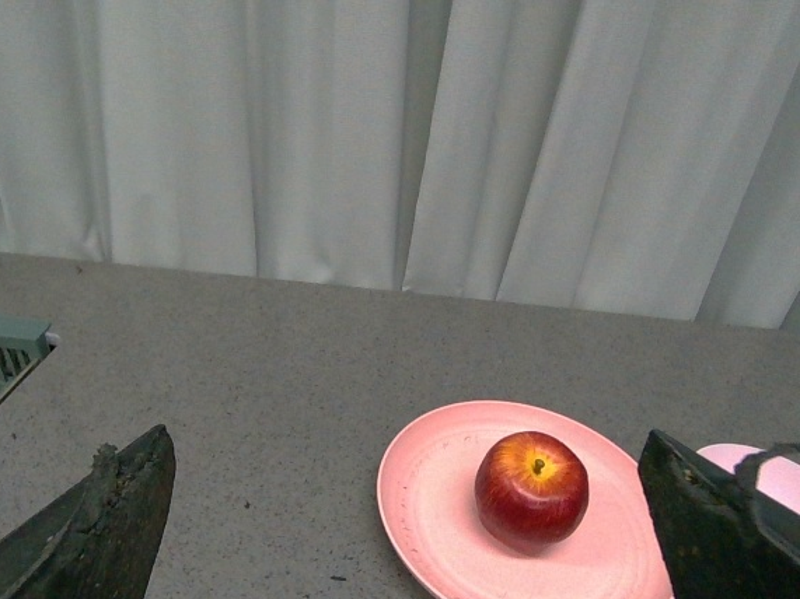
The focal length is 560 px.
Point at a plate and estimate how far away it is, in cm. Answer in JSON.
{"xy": [596, 588], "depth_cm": 39.2}
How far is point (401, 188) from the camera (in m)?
0.694
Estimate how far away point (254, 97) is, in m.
0.653
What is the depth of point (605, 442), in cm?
48.2
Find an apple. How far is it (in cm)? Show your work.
Position in the image: (530, 486)
Edges: (531, 431), (531, 549)
Apparent size = 549 − 431 = 118 px
True size ≈ 8.2 cm
Depth = focal length × true size ÷ apparent size = 560 × 8.2 ÷ 118 = 38.9 cm
